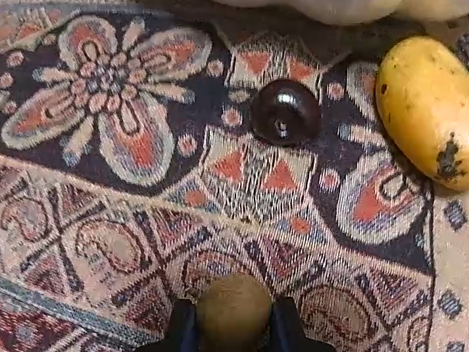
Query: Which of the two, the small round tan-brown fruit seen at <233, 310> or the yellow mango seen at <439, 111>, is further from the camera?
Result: yellow mango
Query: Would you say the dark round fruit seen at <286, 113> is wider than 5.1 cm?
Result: no
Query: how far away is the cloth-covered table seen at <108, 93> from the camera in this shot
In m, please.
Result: 0.173
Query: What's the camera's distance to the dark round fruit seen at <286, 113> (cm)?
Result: 15.0
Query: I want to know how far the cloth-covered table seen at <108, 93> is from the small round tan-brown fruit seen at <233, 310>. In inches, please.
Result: 4.6
